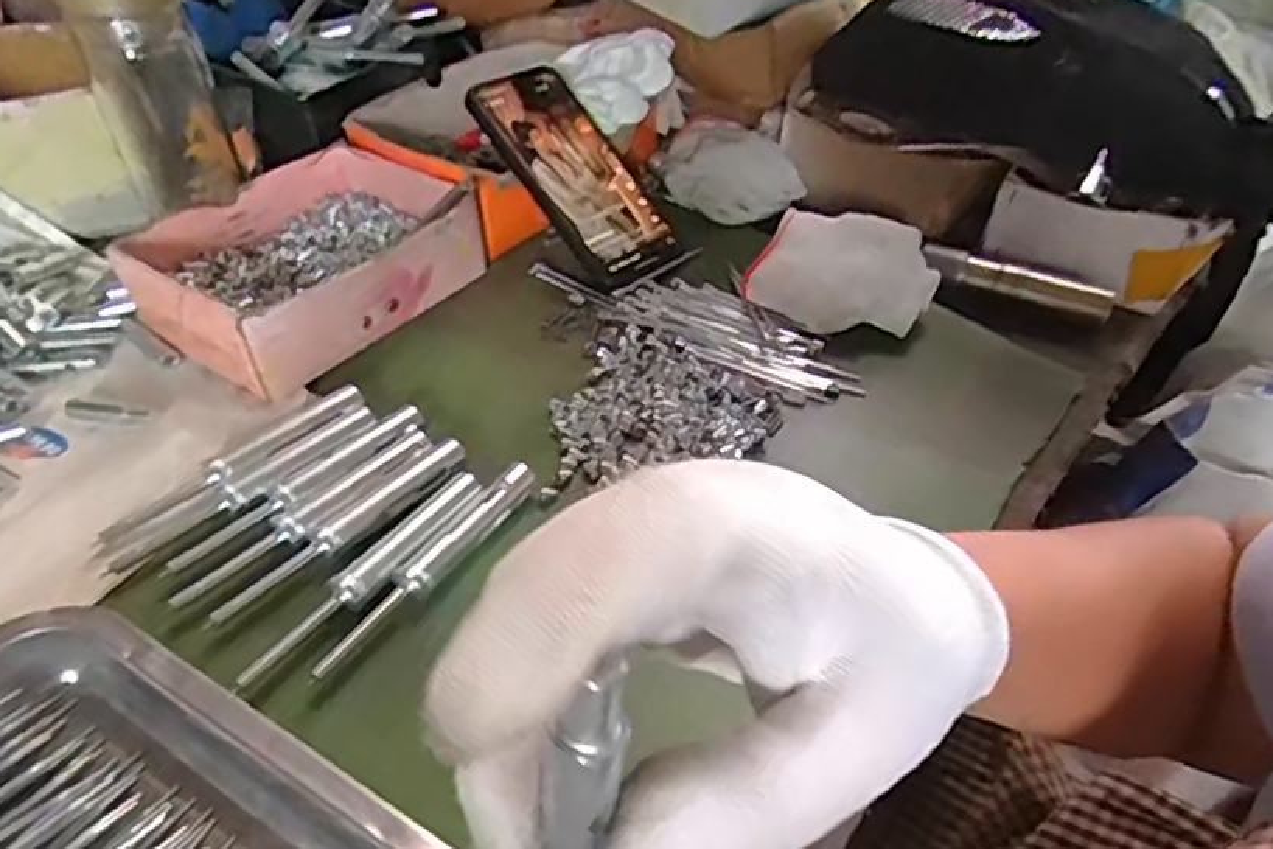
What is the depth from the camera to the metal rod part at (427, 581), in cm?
41.2
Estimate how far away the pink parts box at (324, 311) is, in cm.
53.5
